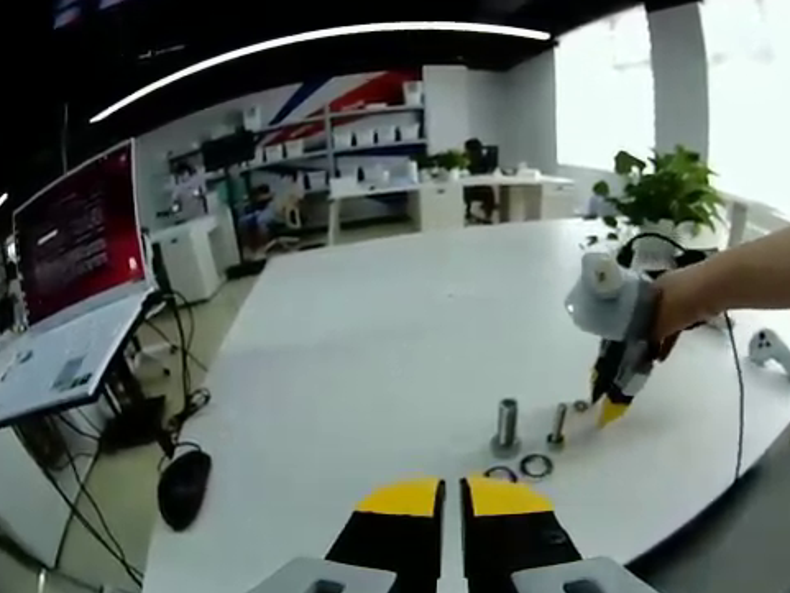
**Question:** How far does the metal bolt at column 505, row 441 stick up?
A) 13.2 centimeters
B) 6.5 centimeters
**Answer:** B)

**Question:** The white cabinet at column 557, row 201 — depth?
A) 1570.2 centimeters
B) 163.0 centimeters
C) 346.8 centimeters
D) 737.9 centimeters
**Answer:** C)

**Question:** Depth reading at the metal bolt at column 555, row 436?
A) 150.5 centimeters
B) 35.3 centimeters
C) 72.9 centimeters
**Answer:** B)

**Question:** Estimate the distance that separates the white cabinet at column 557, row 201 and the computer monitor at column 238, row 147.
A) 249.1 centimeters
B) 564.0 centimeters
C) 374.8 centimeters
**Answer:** C)

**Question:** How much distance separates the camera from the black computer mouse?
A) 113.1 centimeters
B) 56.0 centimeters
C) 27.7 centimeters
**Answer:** C)

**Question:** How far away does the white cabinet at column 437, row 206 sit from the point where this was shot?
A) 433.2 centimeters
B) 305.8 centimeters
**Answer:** B)

